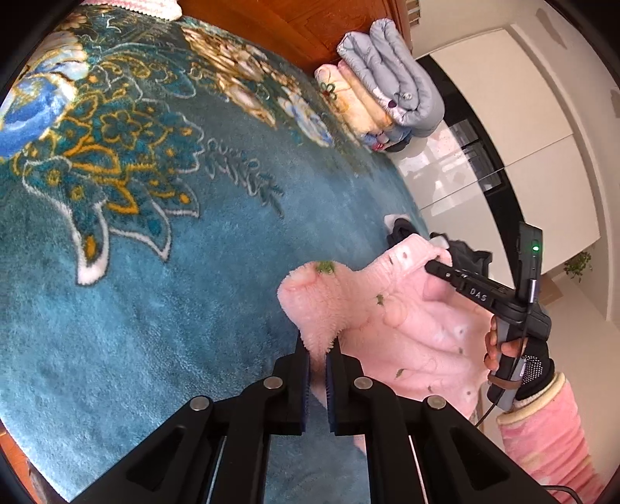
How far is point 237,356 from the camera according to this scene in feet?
0.393

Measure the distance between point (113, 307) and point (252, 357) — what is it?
0.081 metres

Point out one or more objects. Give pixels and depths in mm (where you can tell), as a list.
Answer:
- teal floral plush blanket [174, 271]: 108 mm
- fluffy pink fleece garment [391, 321]

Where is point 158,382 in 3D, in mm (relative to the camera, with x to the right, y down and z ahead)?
(-68, 48, 79)

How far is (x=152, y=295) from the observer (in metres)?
0.094

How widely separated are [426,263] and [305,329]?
17.0cm

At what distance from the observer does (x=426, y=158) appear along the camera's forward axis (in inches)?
60.24

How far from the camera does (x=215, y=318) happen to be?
0.390 feet

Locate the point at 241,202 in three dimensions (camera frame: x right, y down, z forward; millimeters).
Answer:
(-56, -55, 175)

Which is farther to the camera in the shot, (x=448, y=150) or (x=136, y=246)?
(x=448, y=150)

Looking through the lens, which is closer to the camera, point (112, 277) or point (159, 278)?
point (112, 277)

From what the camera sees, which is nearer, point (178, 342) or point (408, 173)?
point (178, 342)

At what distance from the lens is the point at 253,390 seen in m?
0.072

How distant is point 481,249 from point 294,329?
80.79 inches

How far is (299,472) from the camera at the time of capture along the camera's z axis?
0.362 ft

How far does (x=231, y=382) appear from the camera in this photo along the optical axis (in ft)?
0.358

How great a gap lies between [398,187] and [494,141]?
1.153 meters

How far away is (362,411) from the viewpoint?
0.225ft
